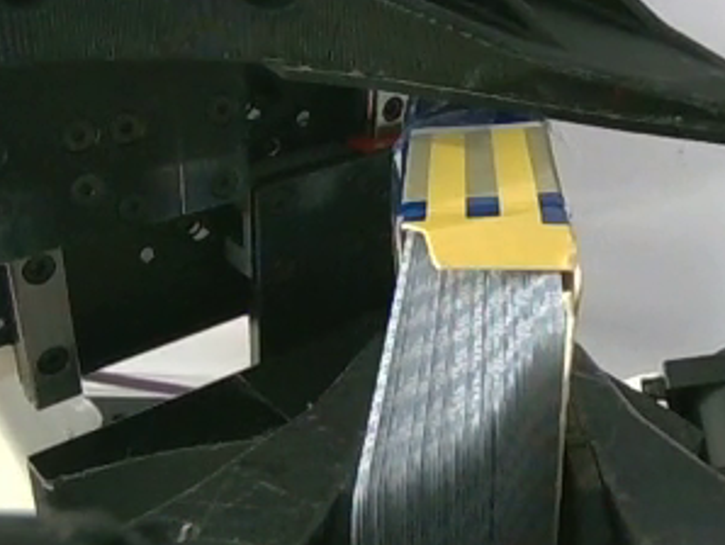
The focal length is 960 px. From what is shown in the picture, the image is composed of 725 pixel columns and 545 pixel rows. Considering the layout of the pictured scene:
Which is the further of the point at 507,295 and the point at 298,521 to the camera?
the point at 507,295

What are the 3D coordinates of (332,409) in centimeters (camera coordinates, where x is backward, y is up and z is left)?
(-10.9, -1.5, 0.3)

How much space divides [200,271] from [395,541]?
130 mm

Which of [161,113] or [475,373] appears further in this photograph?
[161,113]

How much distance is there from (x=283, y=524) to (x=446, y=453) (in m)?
0.017

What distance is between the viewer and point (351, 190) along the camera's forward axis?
0.681 ft

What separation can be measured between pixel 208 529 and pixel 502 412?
3.0cm

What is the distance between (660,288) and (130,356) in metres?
0.589

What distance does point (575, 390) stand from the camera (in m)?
0.113

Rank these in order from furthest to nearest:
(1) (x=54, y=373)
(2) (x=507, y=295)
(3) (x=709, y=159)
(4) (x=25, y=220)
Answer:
(3) (x=709, y=159) > (1) (x=54, y=373) > (4) (x=25, y=220) > (2) (x=507, y=295)

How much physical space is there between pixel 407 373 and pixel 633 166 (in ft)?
1.971

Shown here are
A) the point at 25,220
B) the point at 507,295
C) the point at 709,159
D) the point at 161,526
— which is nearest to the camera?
the point at 161,526

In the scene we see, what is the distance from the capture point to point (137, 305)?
20.2 cm

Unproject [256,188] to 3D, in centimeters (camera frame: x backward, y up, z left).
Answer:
(-19.6, 1.7, 2.1)

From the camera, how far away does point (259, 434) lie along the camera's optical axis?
19.1 centimetres

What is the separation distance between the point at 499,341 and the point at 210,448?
0.333ft

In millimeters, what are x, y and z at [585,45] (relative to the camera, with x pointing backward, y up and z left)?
(-148, 36, -35)

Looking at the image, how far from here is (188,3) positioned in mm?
141

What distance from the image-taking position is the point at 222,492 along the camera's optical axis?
8.6 centimetres

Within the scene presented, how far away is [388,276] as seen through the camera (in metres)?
0.224

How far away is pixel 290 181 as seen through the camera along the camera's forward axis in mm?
199

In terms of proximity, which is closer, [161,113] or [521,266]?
[521,266]

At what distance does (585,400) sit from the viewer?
0.357ft
